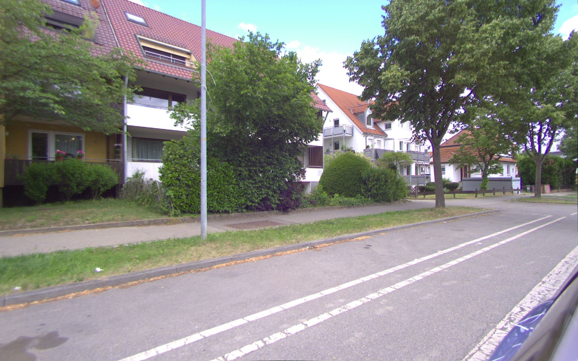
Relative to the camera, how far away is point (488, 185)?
2980cm

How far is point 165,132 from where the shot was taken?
17.4 m

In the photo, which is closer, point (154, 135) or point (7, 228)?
point (7, 228)

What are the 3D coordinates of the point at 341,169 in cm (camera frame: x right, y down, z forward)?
(314, -39, 1653)

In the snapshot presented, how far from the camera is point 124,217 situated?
8588 mm

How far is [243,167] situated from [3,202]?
407 inches

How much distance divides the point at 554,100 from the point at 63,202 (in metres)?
29.8

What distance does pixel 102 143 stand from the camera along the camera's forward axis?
15.4 m

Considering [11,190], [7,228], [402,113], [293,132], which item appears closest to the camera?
[7,228]

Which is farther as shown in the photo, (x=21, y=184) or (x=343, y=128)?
(x=343, y=128)

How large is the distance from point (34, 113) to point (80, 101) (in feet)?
4.21

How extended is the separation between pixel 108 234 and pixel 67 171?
6625 mm

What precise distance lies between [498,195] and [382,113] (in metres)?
18.7

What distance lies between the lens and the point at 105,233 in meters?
7.04

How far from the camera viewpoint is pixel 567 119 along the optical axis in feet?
70.7

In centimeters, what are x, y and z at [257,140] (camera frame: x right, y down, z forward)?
(-97, -124, 1038)

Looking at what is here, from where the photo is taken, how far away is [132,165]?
48.8 ft

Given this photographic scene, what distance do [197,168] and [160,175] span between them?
1458 mm

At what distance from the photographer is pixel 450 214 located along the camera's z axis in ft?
39.6

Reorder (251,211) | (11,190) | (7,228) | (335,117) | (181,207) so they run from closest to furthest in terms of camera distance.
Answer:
(7,228), (181,207), (251,211), (11,190), (335,117)

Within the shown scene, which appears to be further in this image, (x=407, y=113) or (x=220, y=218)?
(x=407, y=113)

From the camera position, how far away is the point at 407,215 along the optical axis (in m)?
11.3

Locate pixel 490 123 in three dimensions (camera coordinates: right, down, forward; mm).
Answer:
(16218, -4060, 23633)
